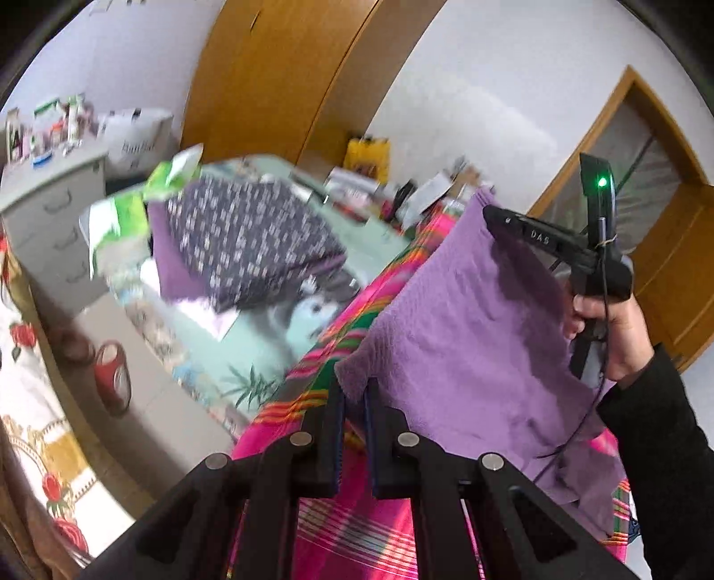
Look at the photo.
Input: please estimate depth for the point at <361, 233>
Output: 617 millimeters
Input: What depth does the camera see the point at <566, 257> at?
Output: 175 millimeters
Input: Give the depth of the point at <375, 206> relative to the camera.
Output: 1341 millimeters
Input: Nearer to camera: the point at <325, 232>, or the point at <350, 461>?
Output: The point at <350, 461>
